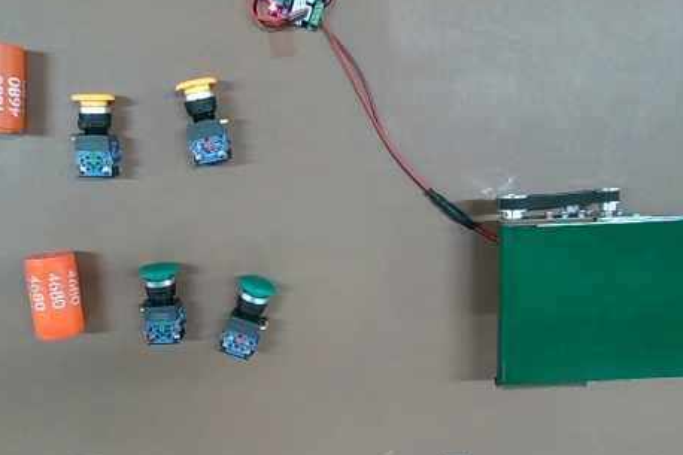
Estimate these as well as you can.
(1) What's the end-to-end length of the orange numbered cylinder at (52,276)? No need to be exact.
Solution: ~8 cm.
(2) Depth estimate for the small circuit board at (297,0), please. No need to be exact.
Solution: ~54 cm.
